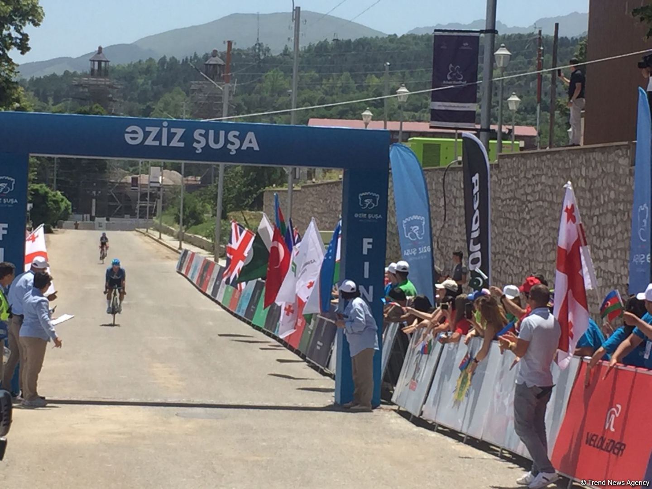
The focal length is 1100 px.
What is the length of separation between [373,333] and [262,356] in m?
7.23

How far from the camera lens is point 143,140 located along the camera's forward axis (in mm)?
15641

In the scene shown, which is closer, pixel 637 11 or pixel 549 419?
pixel 549 419

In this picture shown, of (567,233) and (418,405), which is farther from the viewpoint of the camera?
(418,405)

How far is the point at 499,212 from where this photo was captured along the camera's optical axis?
82.8ft

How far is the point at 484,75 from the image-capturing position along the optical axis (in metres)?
18.8

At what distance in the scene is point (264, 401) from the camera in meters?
16.1

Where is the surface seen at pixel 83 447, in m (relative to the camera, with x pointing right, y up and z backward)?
(-2.50, -2.10, -11.42)

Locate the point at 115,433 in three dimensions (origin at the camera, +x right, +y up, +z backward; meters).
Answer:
(-2.39, -2.14, -12.52)

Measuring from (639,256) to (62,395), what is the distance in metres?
8.46

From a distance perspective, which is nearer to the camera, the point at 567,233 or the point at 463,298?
the point at 567,233

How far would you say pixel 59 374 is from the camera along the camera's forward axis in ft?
59.9

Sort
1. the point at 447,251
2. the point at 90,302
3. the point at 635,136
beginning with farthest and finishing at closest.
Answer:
the point at 90,302, the point at 447,251, the point at 635,136

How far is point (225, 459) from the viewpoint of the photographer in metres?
11.0

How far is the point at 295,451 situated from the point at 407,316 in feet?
15.8

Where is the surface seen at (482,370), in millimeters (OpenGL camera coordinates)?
(1772, -1424, -12469)

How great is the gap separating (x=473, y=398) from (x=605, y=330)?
1676 millimetres

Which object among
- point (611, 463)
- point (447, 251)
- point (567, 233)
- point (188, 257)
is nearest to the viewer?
point (611, 463)

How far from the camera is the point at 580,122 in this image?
21.2 meters

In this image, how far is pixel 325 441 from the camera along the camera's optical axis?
12500 mm

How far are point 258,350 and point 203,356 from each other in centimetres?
190

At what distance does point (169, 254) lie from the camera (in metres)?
73.0

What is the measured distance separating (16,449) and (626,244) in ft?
37.1
